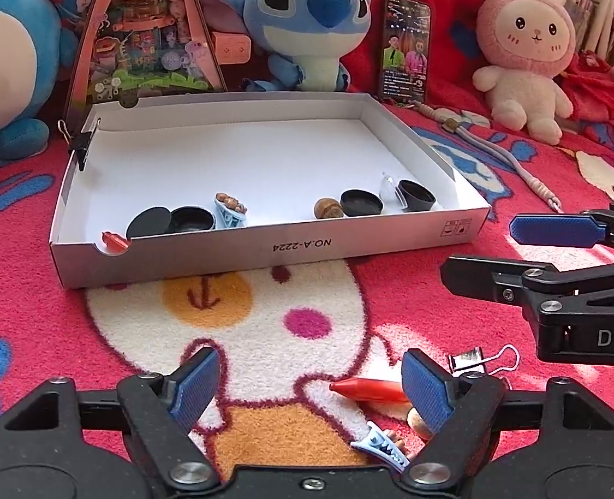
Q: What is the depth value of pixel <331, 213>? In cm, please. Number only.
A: 28.3
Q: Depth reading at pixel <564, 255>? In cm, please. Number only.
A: 31.3
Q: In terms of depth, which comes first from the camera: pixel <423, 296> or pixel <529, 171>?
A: pixel <423, 296>
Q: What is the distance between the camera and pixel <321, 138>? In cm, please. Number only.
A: 40.2
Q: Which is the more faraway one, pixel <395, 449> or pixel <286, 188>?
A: pixel <286, 188>
